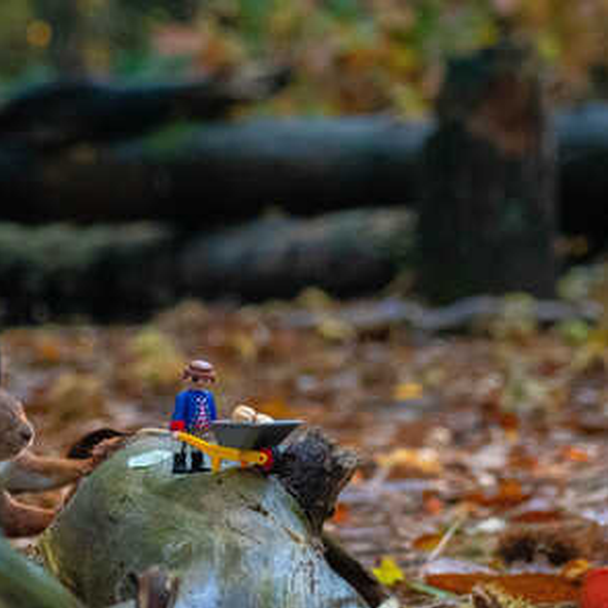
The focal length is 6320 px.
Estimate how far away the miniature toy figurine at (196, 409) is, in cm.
433.9
